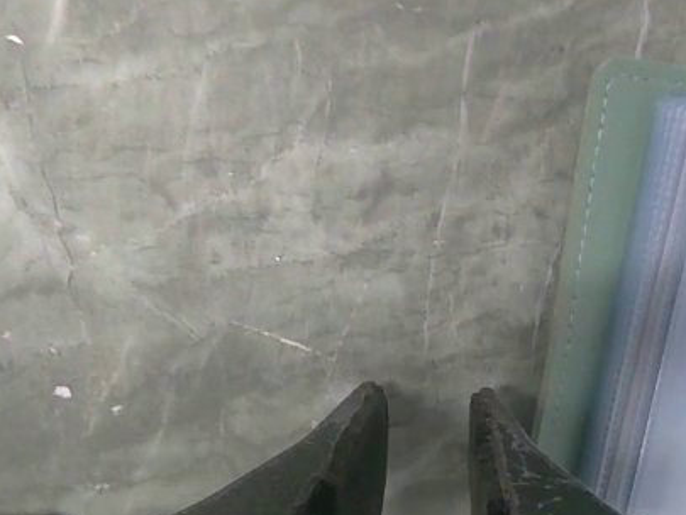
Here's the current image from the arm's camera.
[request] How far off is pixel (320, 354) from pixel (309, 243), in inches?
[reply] 0.9 inches
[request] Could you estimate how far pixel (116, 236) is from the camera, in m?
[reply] 0.151 meters
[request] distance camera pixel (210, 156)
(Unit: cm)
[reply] 14.6 centimeters
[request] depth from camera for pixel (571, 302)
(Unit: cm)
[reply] 14.7 centimeters
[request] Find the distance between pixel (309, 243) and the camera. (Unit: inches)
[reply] 5.9 inches
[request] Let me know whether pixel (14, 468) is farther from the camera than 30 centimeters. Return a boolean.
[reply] false
